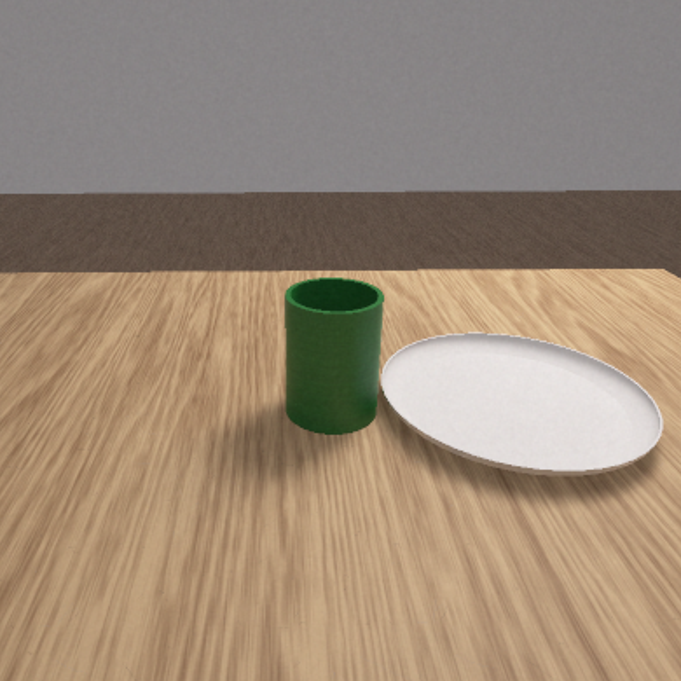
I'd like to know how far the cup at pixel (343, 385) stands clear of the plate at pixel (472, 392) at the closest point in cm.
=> Approximately 0.4cm
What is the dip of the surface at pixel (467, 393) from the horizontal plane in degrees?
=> Approximately 0°
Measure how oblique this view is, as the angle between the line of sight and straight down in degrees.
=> Approximately 64°
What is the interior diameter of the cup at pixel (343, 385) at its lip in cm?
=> Approximately 5.7cm
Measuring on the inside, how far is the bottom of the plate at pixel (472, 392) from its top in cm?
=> Approximately 1.2cm
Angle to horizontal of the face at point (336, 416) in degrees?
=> Approximately 90°
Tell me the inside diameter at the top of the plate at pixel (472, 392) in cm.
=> Approximately 18.0cm
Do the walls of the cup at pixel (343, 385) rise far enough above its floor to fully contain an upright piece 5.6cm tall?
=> Yes
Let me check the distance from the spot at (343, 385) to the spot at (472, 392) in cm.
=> Approximately 11.7cm
